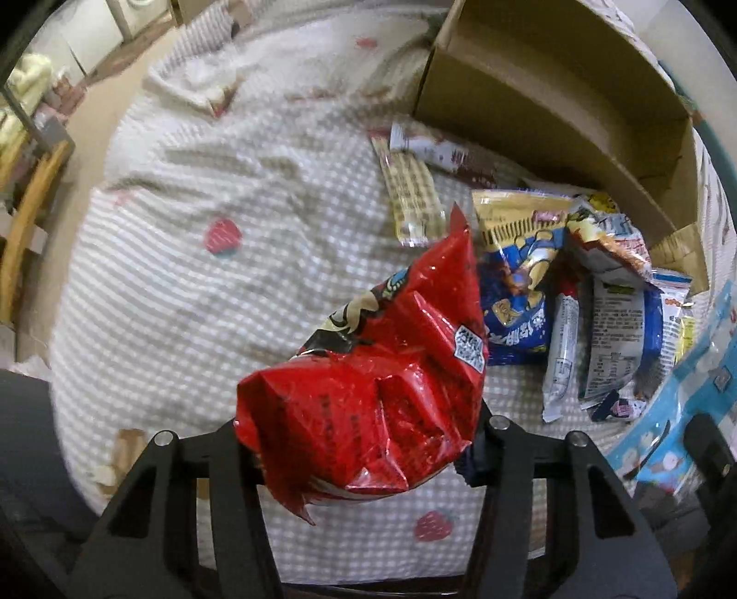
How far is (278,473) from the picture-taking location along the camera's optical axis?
6.8cm

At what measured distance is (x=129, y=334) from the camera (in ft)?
0.470

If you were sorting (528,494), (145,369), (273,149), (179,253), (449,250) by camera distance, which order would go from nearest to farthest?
(528,494) < (449,250) < (145,369) < (179,253) < (273,149)

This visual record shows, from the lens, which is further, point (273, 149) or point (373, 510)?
point (273, 149)

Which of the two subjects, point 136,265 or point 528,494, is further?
point 136,265

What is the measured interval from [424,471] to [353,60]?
1.241ft

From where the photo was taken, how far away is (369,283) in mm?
204

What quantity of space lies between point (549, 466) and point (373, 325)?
2.76 inches

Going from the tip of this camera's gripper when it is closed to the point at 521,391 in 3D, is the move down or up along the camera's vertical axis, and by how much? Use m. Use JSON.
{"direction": "down", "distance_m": 0.039}

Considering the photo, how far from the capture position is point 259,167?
207 mm

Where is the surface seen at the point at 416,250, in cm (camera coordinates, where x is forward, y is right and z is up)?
(21.2, 3.5, 3.4)

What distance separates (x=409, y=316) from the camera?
0.251 feet

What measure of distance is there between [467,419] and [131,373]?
205 mm

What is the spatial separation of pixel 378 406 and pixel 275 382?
1.03 inches

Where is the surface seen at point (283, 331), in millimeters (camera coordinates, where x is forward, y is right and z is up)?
(181, -57, -24)

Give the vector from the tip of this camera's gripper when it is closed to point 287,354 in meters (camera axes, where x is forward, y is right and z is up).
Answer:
(0.047, -0.054, -0.004)

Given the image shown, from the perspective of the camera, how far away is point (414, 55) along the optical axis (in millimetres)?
239

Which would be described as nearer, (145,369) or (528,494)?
(528,494)

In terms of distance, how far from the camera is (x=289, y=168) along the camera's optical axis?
207 millimetres

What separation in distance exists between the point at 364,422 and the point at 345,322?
1.22 inches

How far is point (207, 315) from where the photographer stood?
172 millimetres

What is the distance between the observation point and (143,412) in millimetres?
133

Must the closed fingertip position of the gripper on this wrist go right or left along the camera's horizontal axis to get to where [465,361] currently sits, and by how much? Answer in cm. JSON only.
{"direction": "right", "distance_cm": 2.6}

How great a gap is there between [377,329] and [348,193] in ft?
0.522

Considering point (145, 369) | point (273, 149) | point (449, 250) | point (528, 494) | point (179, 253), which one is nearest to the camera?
point (528, 494)

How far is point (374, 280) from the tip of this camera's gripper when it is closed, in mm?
87

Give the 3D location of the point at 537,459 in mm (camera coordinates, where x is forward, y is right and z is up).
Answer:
(63, 49, -49)
